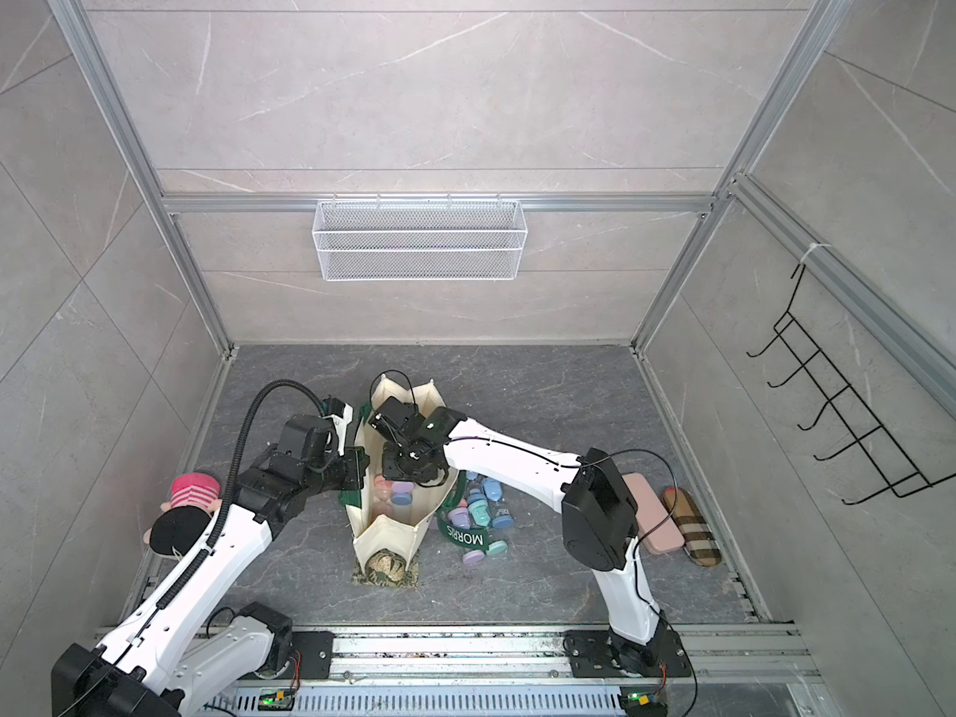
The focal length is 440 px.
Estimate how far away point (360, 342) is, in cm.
126.4
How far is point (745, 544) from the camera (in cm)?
90.8
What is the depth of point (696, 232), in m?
0.991
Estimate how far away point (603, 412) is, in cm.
108.7
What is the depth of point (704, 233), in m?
0.978
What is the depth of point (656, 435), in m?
1.055
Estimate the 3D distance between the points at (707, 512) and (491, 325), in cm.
68.0
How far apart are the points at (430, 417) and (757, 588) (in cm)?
78.6
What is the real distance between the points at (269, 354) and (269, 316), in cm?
10.3
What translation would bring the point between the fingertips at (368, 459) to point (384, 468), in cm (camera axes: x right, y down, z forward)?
2.9, 1.5, -0.7
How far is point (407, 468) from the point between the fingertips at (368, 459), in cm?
8.1
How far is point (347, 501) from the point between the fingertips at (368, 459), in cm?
9.7
